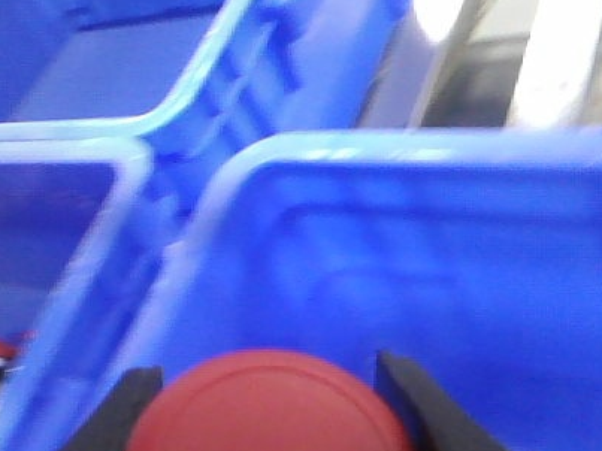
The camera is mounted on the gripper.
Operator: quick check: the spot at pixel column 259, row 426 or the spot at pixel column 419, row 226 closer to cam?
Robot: spot at pixel column 259, row 426
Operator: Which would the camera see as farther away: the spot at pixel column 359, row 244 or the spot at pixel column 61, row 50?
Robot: spot at pixel column 61, row 50
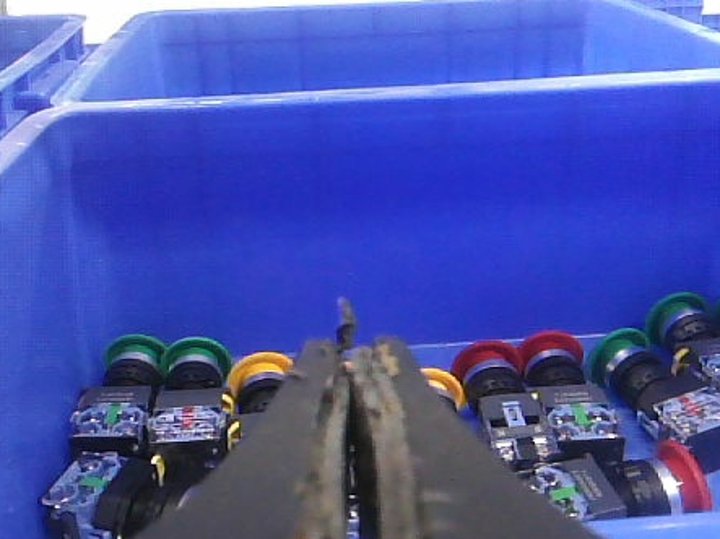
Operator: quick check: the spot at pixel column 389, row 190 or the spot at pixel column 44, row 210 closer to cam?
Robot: spot at pixel column 44, row 210
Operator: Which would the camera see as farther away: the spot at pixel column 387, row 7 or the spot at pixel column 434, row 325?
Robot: spot at pixel column 387, row 7
